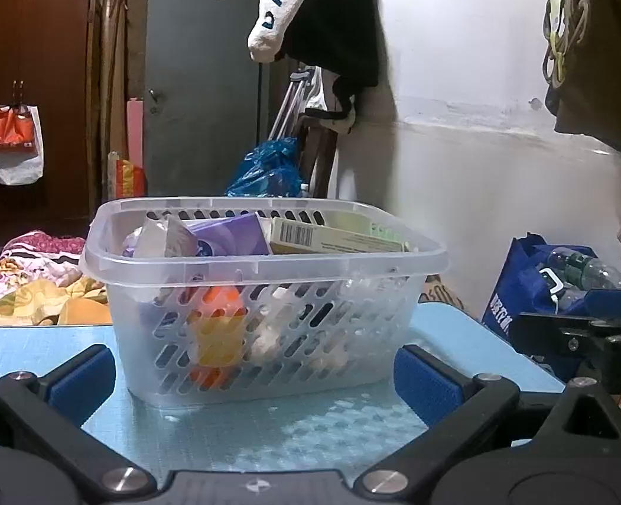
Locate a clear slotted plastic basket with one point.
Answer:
(263,297)

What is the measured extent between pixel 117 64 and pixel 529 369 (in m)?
2.710

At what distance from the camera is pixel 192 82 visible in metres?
2.539

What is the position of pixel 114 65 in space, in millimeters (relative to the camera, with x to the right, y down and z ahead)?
(-1175, -1163, 2338)

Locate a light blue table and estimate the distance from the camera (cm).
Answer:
(313, 427), 32.0 cm

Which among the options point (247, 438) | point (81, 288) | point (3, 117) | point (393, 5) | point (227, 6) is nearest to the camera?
point (247, 438)

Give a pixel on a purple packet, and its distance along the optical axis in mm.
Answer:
(233, 235), 359 mm

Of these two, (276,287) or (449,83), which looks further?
(449,83)

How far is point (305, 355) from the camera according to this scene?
34.3 cm

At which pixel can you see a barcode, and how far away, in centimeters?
[295, 233], 37.5 centimeters

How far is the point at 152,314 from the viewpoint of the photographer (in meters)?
0.280

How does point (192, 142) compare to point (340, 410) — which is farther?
point (192, 142)

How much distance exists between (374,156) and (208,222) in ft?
4.106

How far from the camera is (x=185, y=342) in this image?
30.0cm

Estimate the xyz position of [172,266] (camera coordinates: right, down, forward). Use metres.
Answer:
(-0.086, 0.009, 0.266)

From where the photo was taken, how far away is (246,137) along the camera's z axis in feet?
9.220

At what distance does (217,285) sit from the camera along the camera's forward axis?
0.288m

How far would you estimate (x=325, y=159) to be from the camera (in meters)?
1.807

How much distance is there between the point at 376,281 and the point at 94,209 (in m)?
2.402

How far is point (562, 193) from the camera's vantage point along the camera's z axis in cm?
83.0

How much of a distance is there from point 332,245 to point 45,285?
0.892 meters
